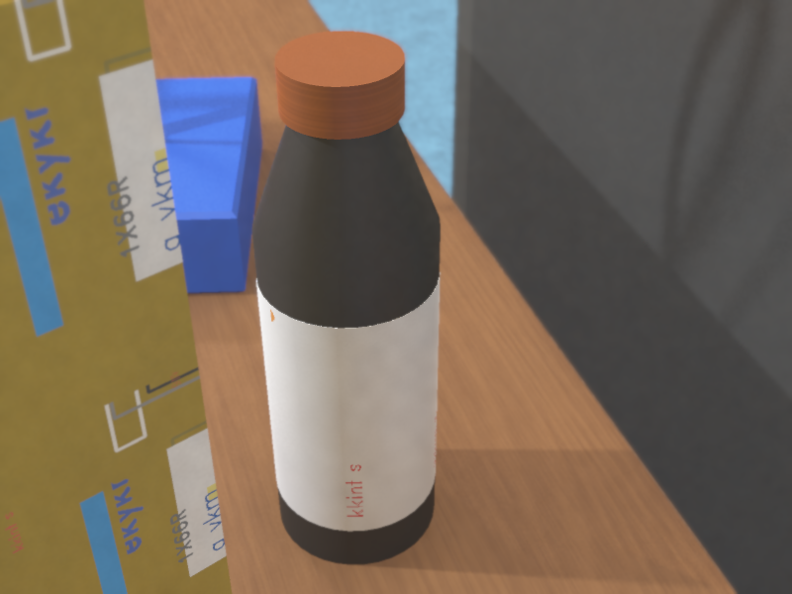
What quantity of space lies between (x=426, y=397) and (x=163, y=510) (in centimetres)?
11.9

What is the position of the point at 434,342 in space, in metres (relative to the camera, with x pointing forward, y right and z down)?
(0.296, 0.010, 0.012)

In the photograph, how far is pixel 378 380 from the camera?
0.934ft

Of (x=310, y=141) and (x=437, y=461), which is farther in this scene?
(x=437, y=461)

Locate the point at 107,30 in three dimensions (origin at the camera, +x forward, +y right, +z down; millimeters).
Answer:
(143, -37, -34)

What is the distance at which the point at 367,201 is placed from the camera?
25.9 centimetres

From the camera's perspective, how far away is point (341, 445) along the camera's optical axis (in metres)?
0.30

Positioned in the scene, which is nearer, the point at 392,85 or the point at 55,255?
the point at 55,255

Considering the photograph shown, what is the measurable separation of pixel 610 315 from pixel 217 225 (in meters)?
0.33

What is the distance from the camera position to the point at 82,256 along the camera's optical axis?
15.7cm

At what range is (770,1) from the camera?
0.47 meters

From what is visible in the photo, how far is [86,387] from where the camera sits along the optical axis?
16.9 centimetres

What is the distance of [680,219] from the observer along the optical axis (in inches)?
22.51

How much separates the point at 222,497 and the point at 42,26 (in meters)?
0.23

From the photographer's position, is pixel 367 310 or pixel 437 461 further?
pixel 437 461

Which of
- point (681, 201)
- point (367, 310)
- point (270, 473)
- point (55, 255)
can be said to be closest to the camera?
point (55, 255)

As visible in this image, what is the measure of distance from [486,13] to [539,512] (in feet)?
1.62

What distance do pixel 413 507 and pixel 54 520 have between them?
0.518ft

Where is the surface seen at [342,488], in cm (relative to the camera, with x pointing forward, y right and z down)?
(30.7, -1.5, 5.3)

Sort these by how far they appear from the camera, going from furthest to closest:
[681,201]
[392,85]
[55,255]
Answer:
1. [681,201]
2. [392,85]
3. [55,255]

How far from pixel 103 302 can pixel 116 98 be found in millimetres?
32

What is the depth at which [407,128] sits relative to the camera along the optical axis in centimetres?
220.7

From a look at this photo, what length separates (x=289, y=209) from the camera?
0.26 m
